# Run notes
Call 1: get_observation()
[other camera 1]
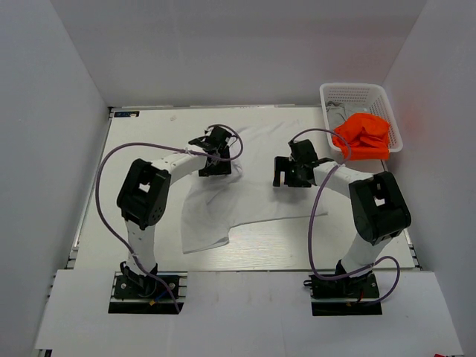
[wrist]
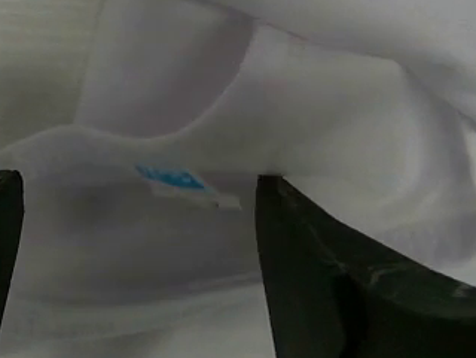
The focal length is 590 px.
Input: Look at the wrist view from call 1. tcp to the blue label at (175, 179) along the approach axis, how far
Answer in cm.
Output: 0.6 cm
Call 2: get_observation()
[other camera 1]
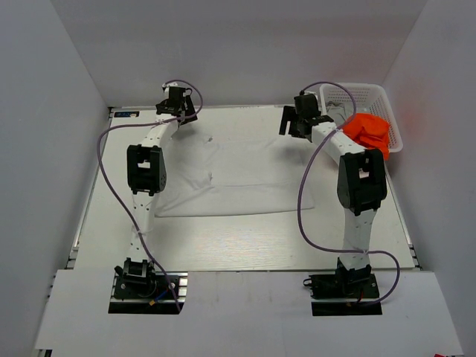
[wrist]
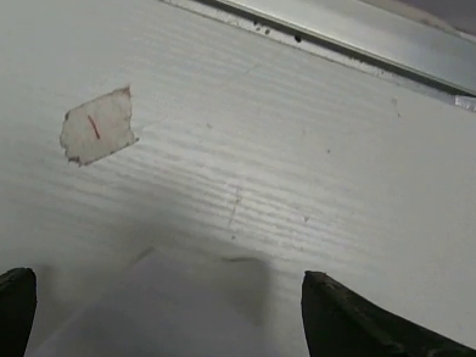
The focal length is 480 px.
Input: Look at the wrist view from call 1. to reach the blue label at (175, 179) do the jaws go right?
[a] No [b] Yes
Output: b
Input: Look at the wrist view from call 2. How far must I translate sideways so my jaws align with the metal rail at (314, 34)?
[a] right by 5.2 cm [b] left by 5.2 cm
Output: a
